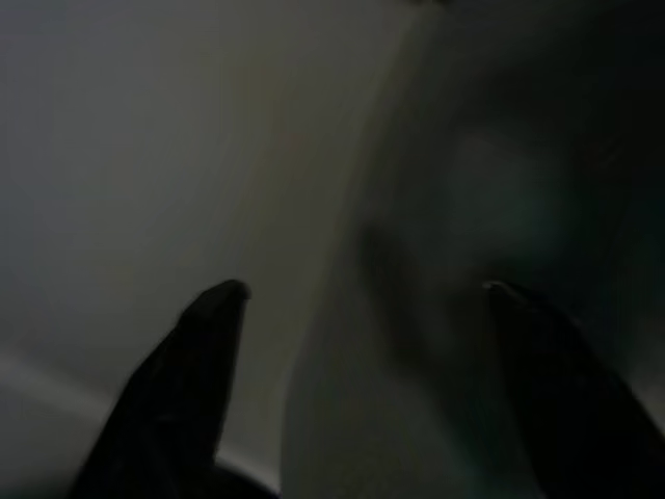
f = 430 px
### Which one is closer up, the surface at 488,306 or the surface at 147,435?
a. the surface at 147,435
b. the surface at 488,306
a

### depth from camera for the surface at 607,369
a. 7.0 centimeters
b. 3.5 centimeters
c. 14.0 centimeters
a

### I'd like the distance from the camera to the surface at 532,346.
a. 8.7 centimeters
b. 4.0 centimeters
a

### Judging from the image, how far is the surface at 147,435 from the surface at 488,306?
a. 5.4 centimeters
b. 3.3 centimeters
c. 8.8 centimeters
d. 14.3 centimeters
c

